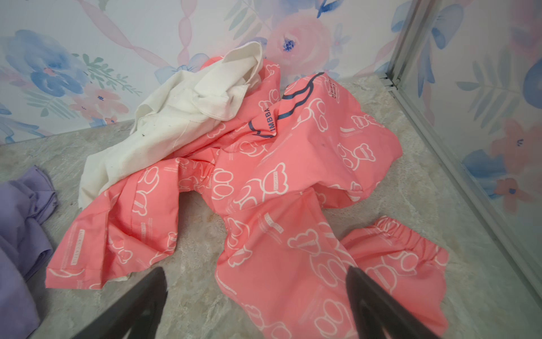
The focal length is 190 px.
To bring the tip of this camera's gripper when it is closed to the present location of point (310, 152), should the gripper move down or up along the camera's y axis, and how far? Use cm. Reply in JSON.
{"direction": "up", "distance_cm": 6.6}

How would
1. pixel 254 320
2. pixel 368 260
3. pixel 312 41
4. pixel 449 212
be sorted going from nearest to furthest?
pixel 254 320 → pixel 368 260 → pixel 449 212 → pixel 312 41

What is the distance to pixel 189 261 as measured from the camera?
0.292m

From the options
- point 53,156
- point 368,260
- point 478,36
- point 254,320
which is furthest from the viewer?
point 53,156

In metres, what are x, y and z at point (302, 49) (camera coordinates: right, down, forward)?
(0.102, -0.256, 0.431)

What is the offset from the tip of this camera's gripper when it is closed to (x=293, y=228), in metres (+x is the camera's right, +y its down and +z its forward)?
(0.039, 0.008, 0.104)

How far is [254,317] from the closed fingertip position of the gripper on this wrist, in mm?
155

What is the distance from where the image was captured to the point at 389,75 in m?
0.465

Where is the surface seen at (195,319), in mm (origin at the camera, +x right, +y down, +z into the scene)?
(-81, 185, 251)

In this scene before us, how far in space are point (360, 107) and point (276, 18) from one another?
0.777 ft

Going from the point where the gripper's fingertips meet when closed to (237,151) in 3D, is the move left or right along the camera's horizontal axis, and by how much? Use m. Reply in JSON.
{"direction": "left", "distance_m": 0.027}

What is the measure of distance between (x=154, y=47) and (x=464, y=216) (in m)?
0.616

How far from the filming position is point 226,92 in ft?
0.844

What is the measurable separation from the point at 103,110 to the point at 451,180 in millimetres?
779

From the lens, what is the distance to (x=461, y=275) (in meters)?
0.230

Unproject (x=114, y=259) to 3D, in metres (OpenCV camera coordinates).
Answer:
(-0.204, 0.120, 0.271)

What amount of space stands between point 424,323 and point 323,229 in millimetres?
138

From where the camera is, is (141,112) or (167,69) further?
(167,69)

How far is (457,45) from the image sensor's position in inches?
12.99

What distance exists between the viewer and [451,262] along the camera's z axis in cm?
23.8

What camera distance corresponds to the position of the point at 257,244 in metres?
0.199

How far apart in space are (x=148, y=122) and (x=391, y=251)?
0.347 metres

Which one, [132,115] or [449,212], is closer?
[449,212]

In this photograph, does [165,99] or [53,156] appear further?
[53,156]

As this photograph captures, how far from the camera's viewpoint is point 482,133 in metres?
0.308

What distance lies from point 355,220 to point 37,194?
641 mm

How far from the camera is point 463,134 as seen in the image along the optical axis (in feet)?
1.110
